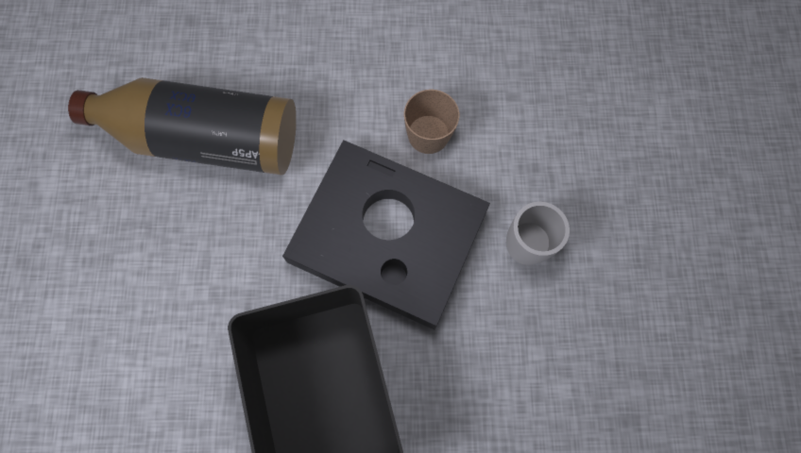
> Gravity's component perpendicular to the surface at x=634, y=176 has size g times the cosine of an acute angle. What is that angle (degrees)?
0
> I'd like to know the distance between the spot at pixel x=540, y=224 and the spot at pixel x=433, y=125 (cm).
14
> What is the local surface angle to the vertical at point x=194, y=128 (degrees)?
60
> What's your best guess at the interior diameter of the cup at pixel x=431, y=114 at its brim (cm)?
5
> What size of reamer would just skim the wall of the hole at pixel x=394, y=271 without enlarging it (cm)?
2
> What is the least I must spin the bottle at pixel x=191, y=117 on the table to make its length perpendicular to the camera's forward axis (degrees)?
8
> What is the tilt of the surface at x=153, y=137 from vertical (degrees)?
39
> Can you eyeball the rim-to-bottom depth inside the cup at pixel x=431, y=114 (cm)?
4
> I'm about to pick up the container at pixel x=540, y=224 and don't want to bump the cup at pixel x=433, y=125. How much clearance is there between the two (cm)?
9
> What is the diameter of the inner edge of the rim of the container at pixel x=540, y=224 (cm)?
4
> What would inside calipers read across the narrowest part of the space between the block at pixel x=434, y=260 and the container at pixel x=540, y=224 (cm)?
2
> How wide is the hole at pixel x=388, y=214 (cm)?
5
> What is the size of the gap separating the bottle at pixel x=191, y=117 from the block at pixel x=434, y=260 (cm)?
3
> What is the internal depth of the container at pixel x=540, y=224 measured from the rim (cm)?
4
